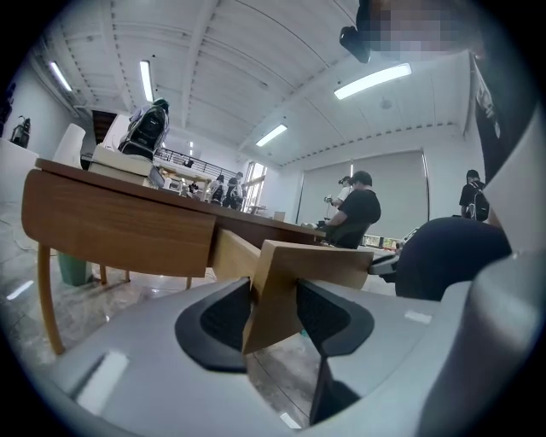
Identify the one closer to the camera: pixel [268, 223] or pixel [352, 113]. Answer in a sentence.
Comparing pixel [268, 223] and pixel [352, 113], the smaller distance from the camera belongs to pixel [268, 223].
Camera distance of pixel [375, 227] (metres)? Answer in a sentence.
Pixel [375, 227] appears at a camera distance of 2.39 meters.
What's the distance from my viewpoint to pixel [377, 241] (metres)? Answer in a sentence.
The distance between the lens and pixel [377, 241] is 2.31 meters.
I'm wondering how far pixel [352, 113] is from pixel [375, 227]. (in metres) Answer in a sentence.
The actual distance between pixel [375, 227] and pixel [352, 113] is close to 2.46 meters.
How far back from the lens is pixel [265, 221] (metres)? Answer in a sentence.
The distance from the camera to pixel [265, 221] is 0.28 meters.
Determine whether pixel [290, 118] is located at a distance greater than 6.3 meters from the camera.
no
Pixel [300, 137] is less than 2.6 meters from camera, true?
no
